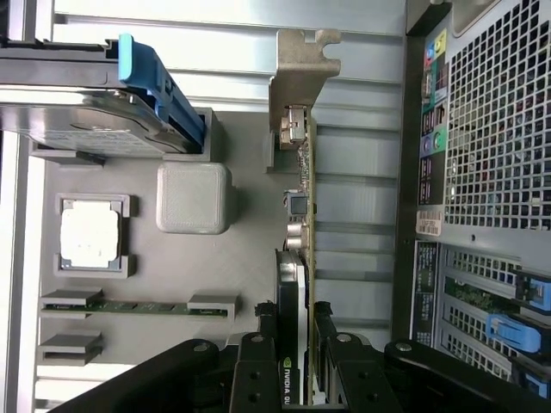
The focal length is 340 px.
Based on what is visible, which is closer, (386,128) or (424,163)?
(424,163)

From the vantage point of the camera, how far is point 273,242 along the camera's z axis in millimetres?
276

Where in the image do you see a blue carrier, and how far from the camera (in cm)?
(159, 86), 13.2 cm

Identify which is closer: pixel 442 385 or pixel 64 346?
pixel 442 385

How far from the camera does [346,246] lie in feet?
0.93

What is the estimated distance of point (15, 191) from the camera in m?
0.28

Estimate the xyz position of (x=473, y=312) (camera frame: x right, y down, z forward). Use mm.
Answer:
(130, 67, 220)

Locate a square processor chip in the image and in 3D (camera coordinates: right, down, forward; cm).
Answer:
(90, 237), at (-14.1, 2.0, 25.8)

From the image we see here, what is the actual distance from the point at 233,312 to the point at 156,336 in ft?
0.25

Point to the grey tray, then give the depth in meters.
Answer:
[259,259], 0.276 meters

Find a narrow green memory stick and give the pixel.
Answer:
(139,305)

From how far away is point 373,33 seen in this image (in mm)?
280

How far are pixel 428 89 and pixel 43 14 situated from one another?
1.033ft

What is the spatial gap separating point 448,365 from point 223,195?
0.09m

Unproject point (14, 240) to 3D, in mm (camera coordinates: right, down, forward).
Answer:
(-215, 25, 277)

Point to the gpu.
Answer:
(303, 172)

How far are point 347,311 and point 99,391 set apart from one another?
23.1cm

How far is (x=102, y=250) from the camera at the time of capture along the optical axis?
0.26 metres

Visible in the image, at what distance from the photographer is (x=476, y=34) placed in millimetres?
198

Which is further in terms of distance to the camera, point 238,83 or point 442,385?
point 238,83

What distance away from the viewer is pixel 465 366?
3.63 inches

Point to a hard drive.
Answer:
(78, 129)

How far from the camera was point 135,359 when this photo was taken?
0.903 ft
